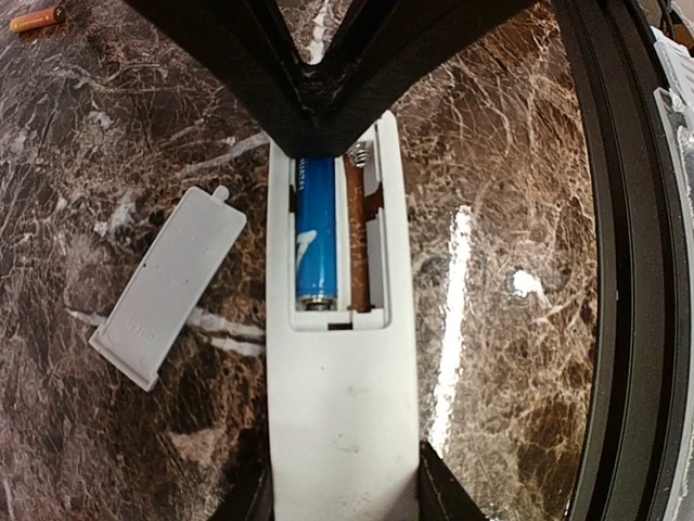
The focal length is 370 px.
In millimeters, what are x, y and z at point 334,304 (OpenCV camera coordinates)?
(-1, 10, 89)

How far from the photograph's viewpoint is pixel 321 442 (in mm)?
78

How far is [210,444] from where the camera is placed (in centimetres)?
9.6

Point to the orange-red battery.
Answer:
(37, 18)

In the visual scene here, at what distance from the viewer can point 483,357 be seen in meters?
0.104

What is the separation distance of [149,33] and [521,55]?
0.168 meters

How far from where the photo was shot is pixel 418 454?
3.05 inches

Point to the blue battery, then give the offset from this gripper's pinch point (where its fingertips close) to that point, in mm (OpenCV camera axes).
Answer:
(318,232), offset (-7, -61, -1)

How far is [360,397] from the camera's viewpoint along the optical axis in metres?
0.081

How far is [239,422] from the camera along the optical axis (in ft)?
0.323

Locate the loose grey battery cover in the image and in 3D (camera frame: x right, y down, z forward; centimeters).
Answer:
[169, 283], at (-5.2, 0.7, 10.6)

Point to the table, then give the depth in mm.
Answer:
(548,271), 111 mm

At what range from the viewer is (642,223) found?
0.381ft

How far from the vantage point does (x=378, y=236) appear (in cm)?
9.3

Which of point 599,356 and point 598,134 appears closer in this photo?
point 599,356

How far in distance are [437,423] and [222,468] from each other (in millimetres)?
65

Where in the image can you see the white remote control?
(343, 413)

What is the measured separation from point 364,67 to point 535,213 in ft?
0.275

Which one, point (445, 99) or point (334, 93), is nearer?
point (334, 93)

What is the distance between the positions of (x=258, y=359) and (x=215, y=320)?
0.017 meters

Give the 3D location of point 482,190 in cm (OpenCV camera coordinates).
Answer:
(4.8, -2.4, 11.7)

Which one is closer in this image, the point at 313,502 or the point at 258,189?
the point at 313,502
